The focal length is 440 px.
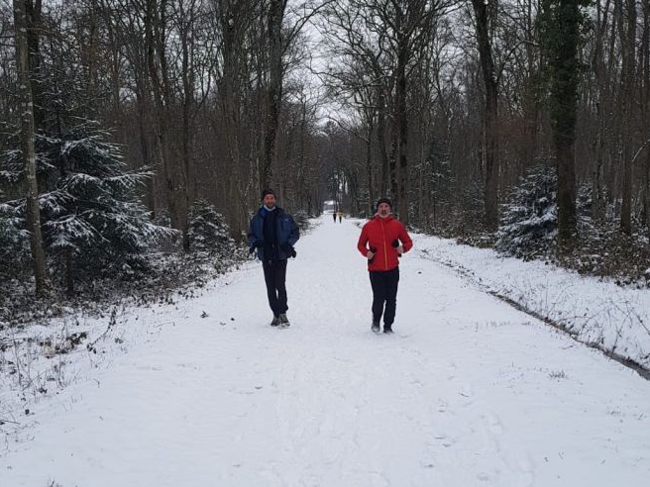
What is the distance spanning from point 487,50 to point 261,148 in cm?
1393

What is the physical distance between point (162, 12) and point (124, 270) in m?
11.0

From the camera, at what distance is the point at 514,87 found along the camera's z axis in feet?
87.3

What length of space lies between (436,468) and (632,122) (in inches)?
706

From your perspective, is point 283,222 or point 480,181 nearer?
point 283,222

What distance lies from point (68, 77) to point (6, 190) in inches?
136

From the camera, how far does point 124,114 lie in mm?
25107

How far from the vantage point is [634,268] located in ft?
31.4

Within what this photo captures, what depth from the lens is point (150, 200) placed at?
21755 mm

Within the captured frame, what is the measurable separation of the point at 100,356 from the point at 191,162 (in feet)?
87.9

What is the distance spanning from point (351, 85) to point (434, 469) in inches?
896

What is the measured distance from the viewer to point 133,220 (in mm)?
12255

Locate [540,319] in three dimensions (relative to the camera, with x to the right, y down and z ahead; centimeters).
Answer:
(422, 148, 850)

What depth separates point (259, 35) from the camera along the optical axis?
76.9ft

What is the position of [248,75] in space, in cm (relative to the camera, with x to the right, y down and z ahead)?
(-389, -855, 2250)

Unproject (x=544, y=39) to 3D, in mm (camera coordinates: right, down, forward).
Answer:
(6482, -6038, 12824)

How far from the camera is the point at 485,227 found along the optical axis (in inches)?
806

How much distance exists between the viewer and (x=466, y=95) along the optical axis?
38044mm

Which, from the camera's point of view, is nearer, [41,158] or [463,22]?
[41,158]

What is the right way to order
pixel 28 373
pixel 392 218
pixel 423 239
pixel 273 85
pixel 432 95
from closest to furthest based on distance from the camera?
pixel 28 373 < pixel 392 218 < pixel 273 85 < pixel 423 239 < pixel 432 95

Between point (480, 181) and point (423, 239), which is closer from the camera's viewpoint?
point (423, 239)

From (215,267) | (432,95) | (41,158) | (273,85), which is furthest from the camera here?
(432,95)

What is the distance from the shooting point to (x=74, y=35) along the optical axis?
1017 cm
